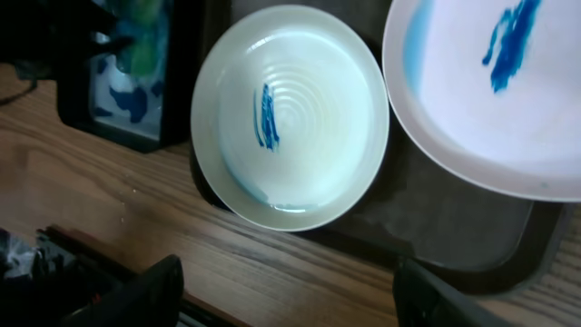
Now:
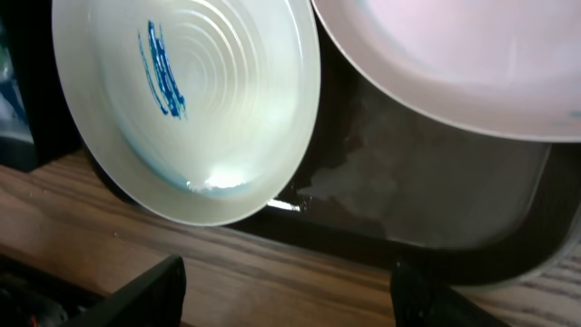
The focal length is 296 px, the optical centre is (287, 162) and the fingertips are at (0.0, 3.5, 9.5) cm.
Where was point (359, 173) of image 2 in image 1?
[401, 208]
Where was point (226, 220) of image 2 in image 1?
[294, 228]
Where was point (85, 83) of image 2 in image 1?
[205, 118]
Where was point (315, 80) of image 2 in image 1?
[381, 141]
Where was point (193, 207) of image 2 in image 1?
[268, 216]
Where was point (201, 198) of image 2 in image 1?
[276, 210]
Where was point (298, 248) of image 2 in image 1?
[348, 256]
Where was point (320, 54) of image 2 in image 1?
[388, 126]
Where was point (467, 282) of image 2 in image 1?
[469, 292]
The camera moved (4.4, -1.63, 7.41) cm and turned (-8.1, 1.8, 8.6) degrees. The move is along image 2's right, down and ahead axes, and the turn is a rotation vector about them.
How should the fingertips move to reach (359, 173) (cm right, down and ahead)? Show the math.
Same point in image 1: (401, 208)
Lens distortion: small
Corrected for the turn = (401, 208) rotated by (8.1, -1.8, -8.6) degrees = (392, 149)
Disparity in x = 392 - 359 = 33 px
Pixels from centre = 392 - 287 = 105 px
Depth = (focal length * move right - pixels from centre * move ahead) / disparity = (296 * 4.4 - 105 * 7.41) / 33 = (1302.4 - 778.05) / 33 = 524.35 / 33 = 15.9 cm
Right of the camera = (x - centre x) * depth / focal length = (359 - 287) * 15.9 / 296 = 3.9 cm
Down from the camera = (y - centre y) * depth / focal length = (173 - 162) * 15.9 / 296 = 0.6 cm
From the fingertips = (right, down, depth) - fingertips = (3.9, 0.6, 15.9) - (0.0, 3.5, 9.5) = (3.9, -2.9, 6.4) cm
Between the fingers? no
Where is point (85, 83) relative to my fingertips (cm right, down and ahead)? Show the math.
Same point in image 1: (205, 118)
Lens distortion: small
Corrected for the turn = (205, 118) rotated by (8.1, -1.8, -8.6) degrees = (183, 88)
Disparity in x = 183 - 85 = 98 px
Pixels from centre = 183 - 287 = -104 px
Depth = (focal length * move right - pixels from centre * move ahead) / disparity = (296 * 4.4 - (-104) * 7.41) / 98 = (1302.4 - (-770.64)) / 98 = 2073.04 / 98 = 21.2 cm
Right of the camera: about -14.7 cm
Down from the camera: about -5.7 cm
From the fingertips = (right, down, depth) - fingertips = (-14.7, -5.7, 21.2) - (0.0, 3.5, 9.5) = (-14.7, -9.2, 11.7) cm
Between the fingers? no
